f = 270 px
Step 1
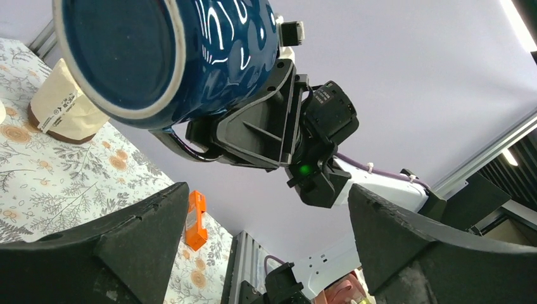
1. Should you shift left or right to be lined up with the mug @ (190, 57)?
left
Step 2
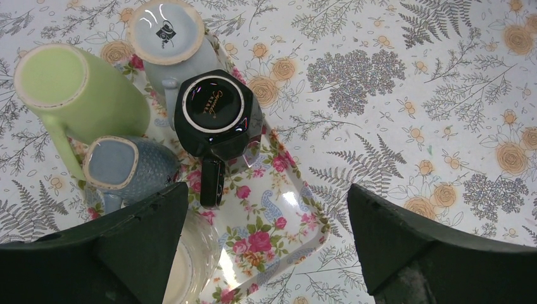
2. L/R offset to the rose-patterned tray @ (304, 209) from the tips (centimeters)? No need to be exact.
4 cm right
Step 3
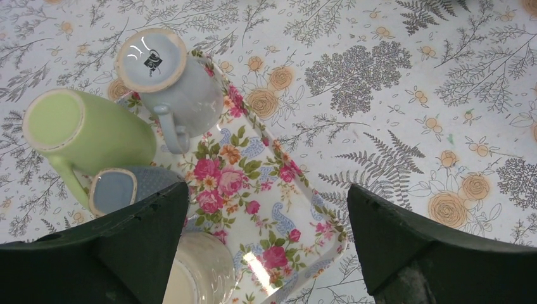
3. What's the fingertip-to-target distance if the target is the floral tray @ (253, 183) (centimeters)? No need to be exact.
16 cm
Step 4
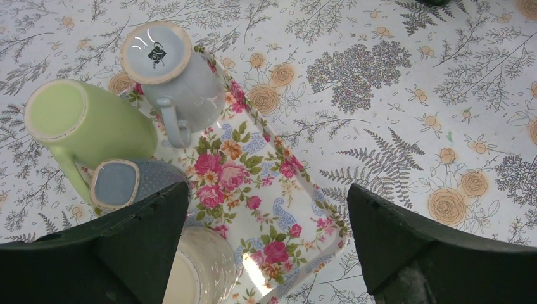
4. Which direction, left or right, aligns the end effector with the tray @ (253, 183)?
left
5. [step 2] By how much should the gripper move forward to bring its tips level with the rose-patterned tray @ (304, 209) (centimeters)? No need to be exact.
7 cm
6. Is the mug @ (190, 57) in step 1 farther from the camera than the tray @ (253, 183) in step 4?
no
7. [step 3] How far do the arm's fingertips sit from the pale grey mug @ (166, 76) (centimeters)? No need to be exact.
16 cm
